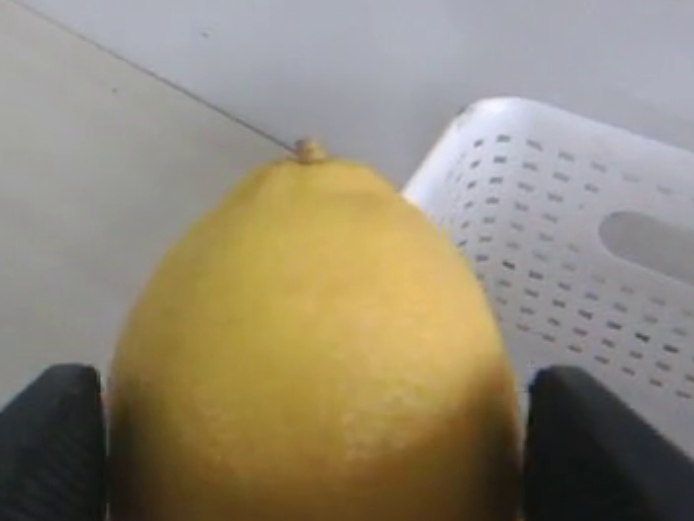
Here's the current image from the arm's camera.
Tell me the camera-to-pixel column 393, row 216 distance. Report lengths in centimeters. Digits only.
12.1
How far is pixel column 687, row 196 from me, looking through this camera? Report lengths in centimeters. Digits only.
27.8
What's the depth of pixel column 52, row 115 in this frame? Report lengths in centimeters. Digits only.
41.3
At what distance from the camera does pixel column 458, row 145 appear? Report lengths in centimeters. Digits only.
28.1
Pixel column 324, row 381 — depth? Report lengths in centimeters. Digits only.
10.6
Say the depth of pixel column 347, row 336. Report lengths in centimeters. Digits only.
10.7
